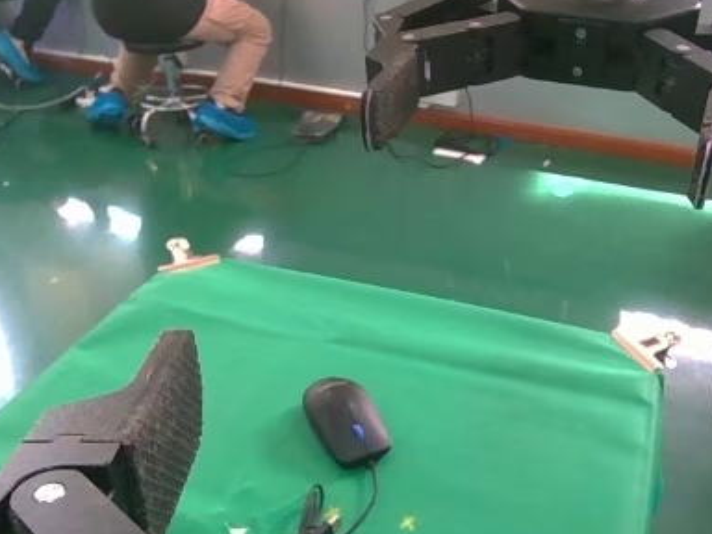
Q: How wide is the mouse from the gripper's point of view?
1) 3.0 cm
2) 5.7 cm
A: 2
Q: Could you tell me how long the mouse is in the real world?
1) 4.3 cm
2) 17.6 cm
3) 8.7 cm
A: 3
Q: Tell me how far into the scene the mouse sits, measured from the camera.
1) 107.8 cm
2) 72.2 cm
3) 160.9 cm
4) 240.2 cm
A: 2
